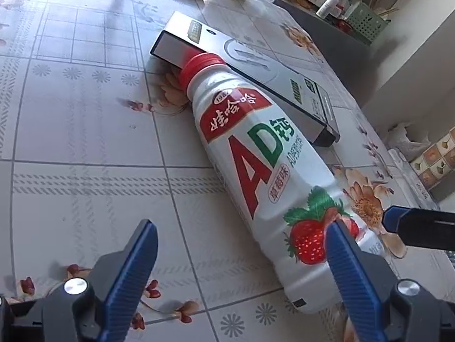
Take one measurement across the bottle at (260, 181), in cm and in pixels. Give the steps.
True size ≈ 6.0 cm
Endpoints: (233, 202), (311, 146)
Size in pixels = √((311 − 233)² + (202 − 146)²) = 96 px
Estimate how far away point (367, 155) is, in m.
0.370
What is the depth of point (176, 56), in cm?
25.4
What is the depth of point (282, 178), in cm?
17.3
